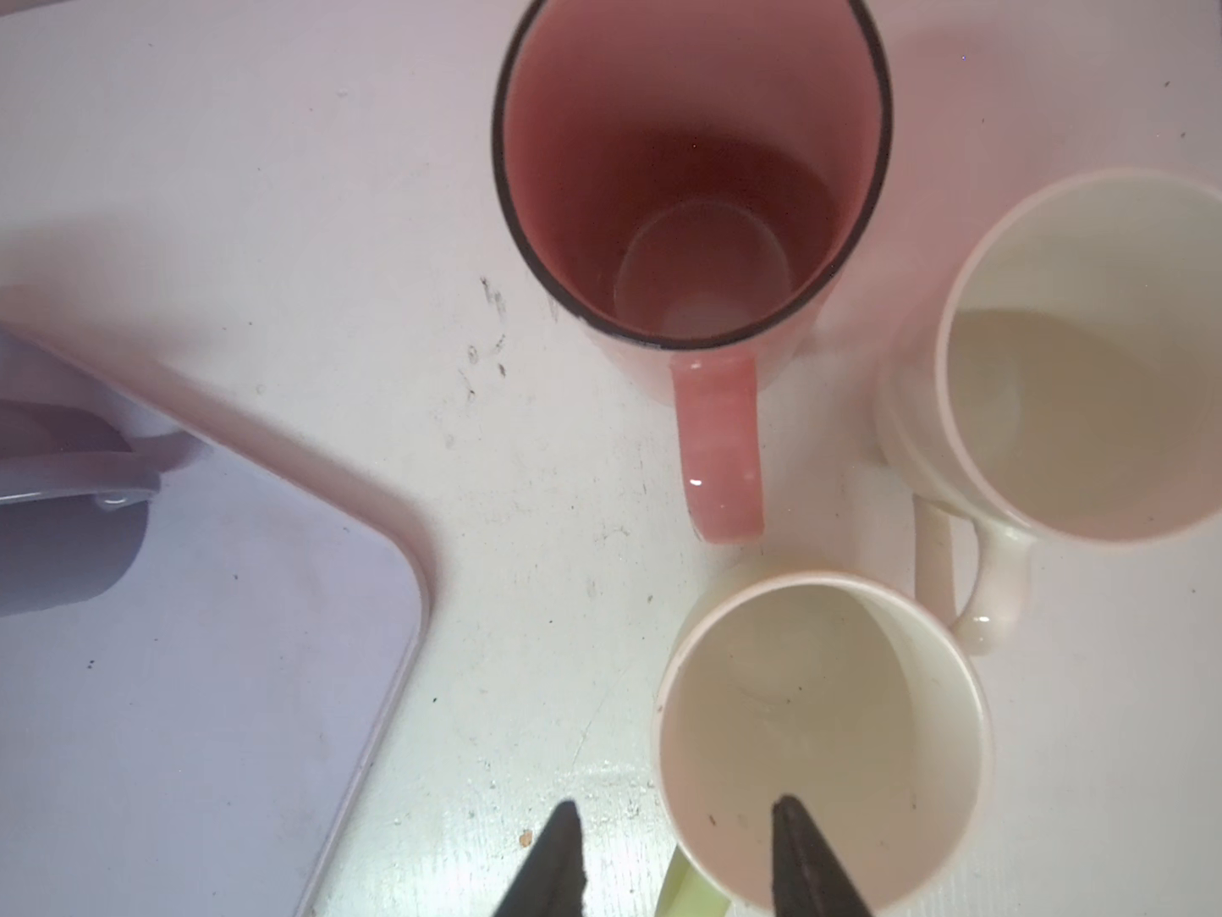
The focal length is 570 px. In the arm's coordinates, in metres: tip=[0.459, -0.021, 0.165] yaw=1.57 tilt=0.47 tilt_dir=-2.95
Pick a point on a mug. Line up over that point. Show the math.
Mug: pixel (1182, 389)
Where the gripper would land: (681, 716)
Error right in the image ≈ 0.132 m
Error up in the image ≈ 0.078 m
Image right, in the arm's axes = (cos(yaw), sin(yaw)) = (cos(1.57), sin(1.57)) = (0.001, 1.000)
Image up, in the arm's axes = (-sin(yaw), cos(yaw)) = (-1.000, 0.001)
Move = error right × image right + error up × image up = 0.132 × (0.001, 1.000) + 0.078 × (-1.000, 0.001) = (-0.078, 0.132) m
Goal = tip + move = (0.459, -0.021) + (-0.078, 0.132) = (0.381, 0.111) m
Length of the move = √((-0.078)² + 0.132²) = 0.153 m
Lined up before the move (within 0.02 m)? 0.153 ≥ 0.02, so no
